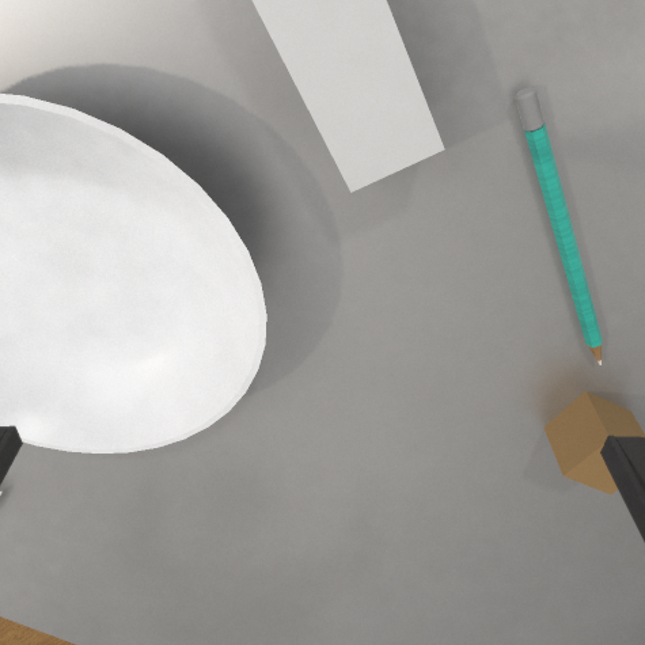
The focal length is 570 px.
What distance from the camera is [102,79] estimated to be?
0.21m

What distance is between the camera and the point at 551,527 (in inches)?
14.97

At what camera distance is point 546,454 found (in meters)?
0.34

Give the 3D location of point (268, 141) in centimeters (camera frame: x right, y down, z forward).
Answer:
(-2.1, -7.1, 22.1)

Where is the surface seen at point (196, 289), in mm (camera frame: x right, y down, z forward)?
(-57, -15, 257)

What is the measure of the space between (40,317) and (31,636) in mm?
2469

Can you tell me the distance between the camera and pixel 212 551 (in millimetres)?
402

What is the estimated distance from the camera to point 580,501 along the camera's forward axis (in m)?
0.36

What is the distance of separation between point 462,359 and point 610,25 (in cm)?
15.6

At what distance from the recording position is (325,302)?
26.9 centimetres

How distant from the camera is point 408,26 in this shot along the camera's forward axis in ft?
0.64

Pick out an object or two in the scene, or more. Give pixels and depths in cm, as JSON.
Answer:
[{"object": "bowl", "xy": [82, 281], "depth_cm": 25.8}, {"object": "pencil", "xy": [558, 215], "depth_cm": 23.3}, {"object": "block", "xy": [338, 45], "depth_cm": 17.0}]

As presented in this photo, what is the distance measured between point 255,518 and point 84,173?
0.25 meters

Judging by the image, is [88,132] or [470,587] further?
[470,587]

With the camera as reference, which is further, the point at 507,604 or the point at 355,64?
the point at 507,604

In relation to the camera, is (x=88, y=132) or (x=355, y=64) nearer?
(x=355, y=64)

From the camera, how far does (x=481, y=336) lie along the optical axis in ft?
0.92

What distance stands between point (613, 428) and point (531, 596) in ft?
0.70
